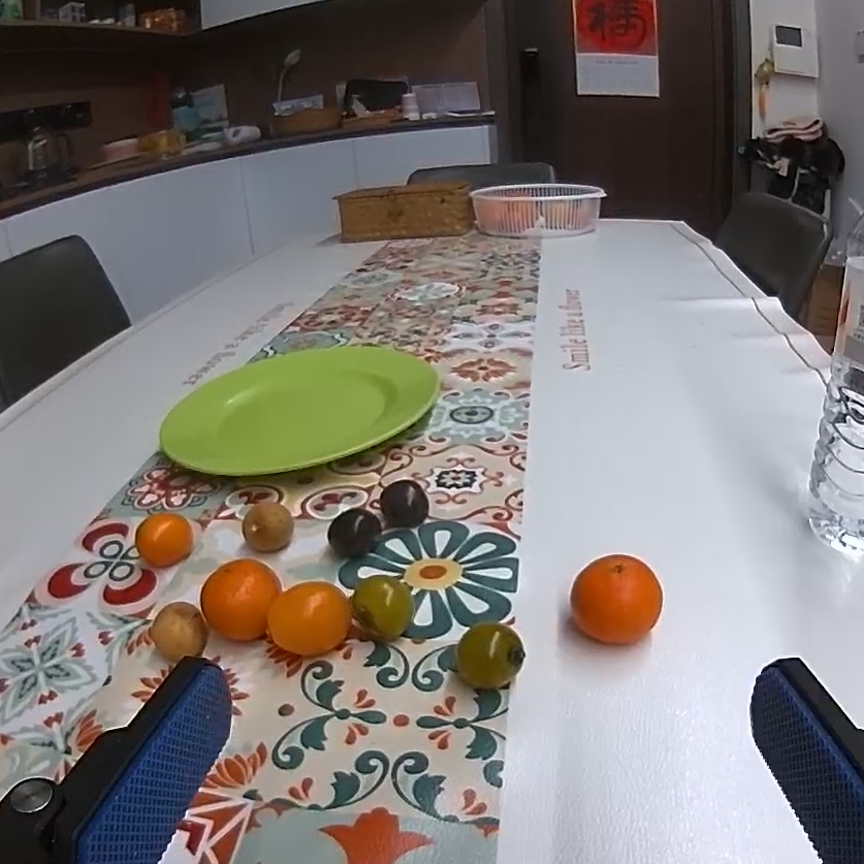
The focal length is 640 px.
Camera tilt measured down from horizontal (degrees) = 27 degrees
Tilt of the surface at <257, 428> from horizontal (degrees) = 2 degrees
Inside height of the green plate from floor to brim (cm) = 1.5 cm
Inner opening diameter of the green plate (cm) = 19.1 cm
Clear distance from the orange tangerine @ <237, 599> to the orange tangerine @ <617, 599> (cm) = 13.3 cm
